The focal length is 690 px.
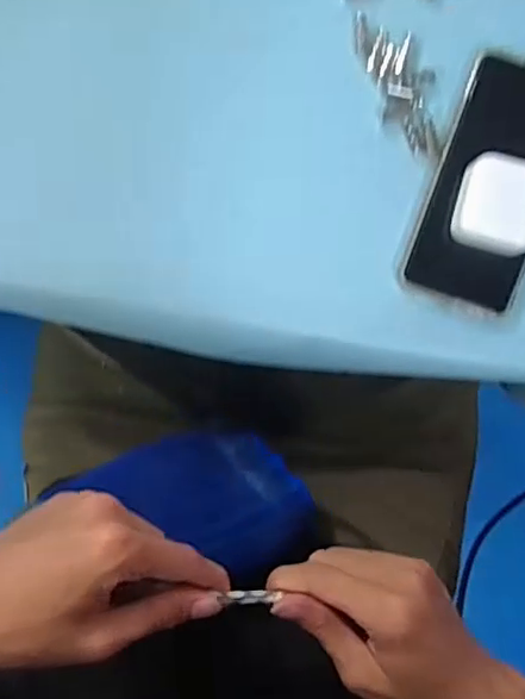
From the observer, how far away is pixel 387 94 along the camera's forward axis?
477mm

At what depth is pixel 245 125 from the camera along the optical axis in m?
0.521

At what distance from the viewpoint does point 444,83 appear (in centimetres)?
48.6

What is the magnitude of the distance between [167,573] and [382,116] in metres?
0.329

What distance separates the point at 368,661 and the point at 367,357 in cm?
24.5

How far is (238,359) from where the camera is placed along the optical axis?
1.899 ft

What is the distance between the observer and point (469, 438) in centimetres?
61.9

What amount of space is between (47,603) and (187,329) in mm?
296

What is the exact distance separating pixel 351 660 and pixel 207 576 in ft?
0.298

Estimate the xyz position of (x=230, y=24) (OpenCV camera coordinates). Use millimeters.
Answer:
(-23, -225, 497)

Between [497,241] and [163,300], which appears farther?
[163,300]

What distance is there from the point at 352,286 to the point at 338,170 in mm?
84

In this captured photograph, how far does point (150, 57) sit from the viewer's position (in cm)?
50.9

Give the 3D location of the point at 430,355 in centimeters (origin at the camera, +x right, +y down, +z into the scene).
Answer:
(12.3, 0.5, 51.8)

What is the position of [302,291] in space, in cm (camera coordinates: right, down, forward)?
(3.1, -4.5, 54.7)

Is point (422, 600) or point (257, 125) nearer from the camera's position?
point (422, 600)

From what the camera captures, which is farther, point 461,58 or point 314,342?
point 314,342

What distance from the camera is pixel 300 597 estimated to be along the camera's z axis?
37.2 centimetres

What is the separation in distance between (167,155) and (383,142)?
0.533ft

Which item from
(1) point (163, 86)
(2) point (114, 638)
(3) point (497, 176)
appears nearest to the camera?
(2) point (114, 638)

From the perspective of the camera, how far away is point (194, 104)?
0.521 metres

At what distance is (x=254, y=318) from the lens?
1.852 ft

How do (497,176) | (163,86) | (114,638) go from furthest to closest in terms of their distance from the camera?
1. (163,86)
2. (497,176)
3. (114,638)
